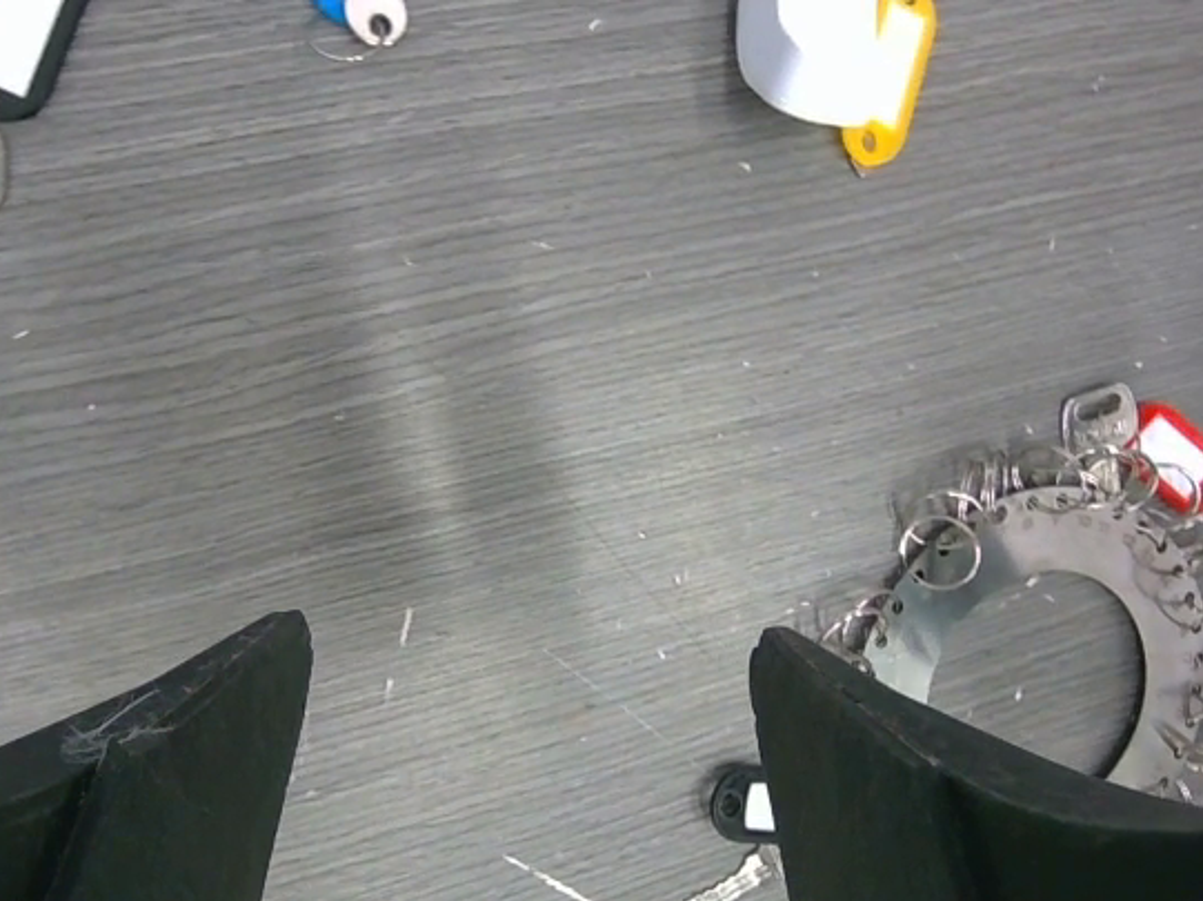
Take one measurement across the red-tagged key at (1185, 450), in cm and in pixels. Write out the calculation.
Real size ≈ 2.0 cm
Edge pixels: (1158, 480), (1200, 434)
Size in the image = √((1200 − 1158)² + (480 − 434)²) = 62 px
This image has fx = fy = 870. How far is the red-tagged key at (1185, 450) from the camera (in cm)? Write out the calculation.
Depth = focal length × real size ÷ size in the image = 870 × 2.0 ÷ 62 = 28.1 cm
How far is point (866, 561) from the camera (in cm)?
26.2
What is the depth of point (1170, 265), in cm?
27.1
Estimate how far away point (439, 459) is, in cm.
22.8
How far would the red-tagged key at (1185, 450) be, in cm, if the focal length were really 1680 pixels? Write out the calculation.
Depth = focal length × real size ÷ size in the image = 1680 × 2.0 ÷ 62 = 54.2 cm
